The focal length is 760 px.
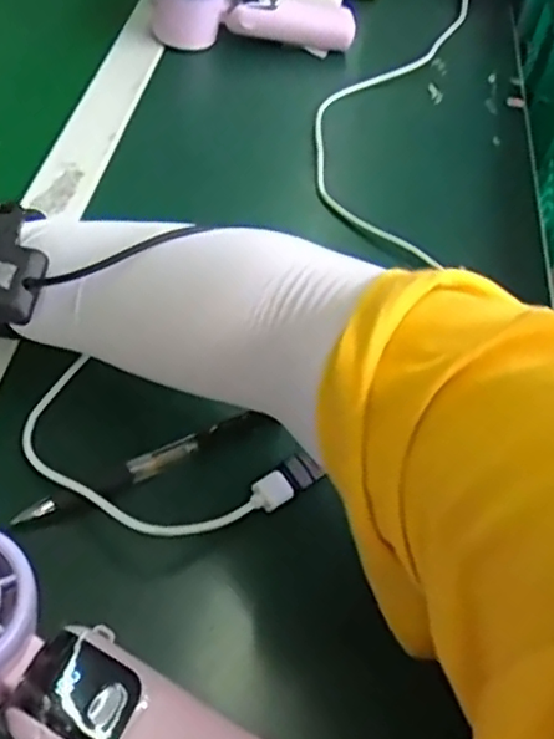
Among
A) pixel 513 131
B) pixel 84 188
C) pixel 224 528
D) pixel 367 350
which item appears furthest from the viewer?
pixel 513 131

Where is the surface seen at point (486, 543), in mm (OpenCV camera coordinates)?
(56, 46, 217)

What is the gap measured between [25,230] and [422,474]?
8.83 inches

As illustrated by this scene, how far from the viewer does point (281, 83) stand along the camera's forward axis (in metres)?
0.651

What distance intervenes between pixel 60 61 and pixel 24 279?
82.9 cm

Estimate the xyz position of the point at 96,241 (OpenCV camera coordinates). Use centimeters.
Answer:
(-8.2, -5.8, 33.7)

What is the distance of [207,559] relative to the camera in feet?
1.190

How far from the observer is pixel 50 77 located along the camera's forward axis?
3.351 feet

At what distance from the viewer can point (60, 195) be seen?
1.582ft

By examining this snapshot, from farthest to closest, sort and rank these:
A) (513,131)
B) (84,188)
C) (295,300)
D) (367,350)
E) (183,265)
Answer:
1. (513,131)
2. (84,188)
3. (183,265)
4. (295,300)
5. (367,350)

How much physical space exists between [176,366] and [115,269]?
0.168 ft

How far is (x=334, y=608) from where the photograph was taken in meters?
0.366

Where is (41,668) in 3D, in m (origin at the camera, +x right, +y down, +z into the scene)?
(-0.084, 0.105, 0.277)

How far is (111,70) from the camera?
1.906ft

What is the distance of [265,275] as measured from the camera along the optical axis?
0.321 meters

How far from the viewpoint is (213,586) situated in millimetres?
364

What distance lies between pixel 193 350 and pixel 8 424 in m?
0.106

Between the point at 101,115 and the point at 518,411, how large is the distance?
0.422 meters

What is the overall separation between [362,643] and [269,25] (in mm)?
481

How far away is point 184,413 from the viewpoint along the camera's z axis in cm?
37.9

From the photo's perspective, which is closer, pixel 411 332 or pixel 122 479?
pixel 411 332

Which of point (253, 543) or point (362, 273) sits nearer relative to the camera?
point (362, 273)

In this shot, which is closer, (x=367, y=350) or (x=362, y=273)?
(x=367, y=350)
